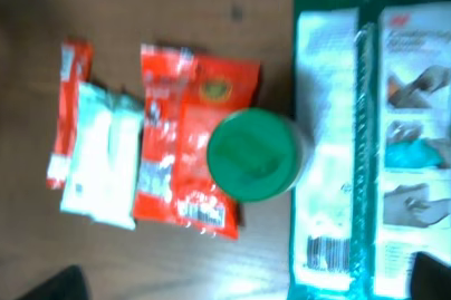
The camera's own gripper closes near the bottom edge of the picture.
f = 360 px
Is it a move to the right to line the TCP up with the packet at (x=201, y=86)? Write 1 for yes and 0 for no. 0
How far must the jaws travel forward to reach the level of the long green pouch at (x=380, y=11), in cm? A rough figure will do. 25cm or so.
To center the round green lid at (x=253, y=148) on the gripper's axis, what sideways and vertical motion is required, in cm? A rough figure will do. Aligning the claw with the round green lid at (x=253, y=148) in the gripper's own frame takes 1cm to the right and 3cm down.
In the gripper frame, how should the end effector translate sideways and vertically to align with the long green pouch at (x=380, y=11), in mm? It's 115mm to the right and 57mm up in the gripper's frame.
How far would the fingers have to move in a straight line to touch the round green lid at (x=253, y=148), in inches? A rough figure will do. About 6in straight-line.
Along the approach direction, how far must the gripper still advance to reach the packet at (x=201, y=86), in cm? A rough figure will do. Looks like 25cm.
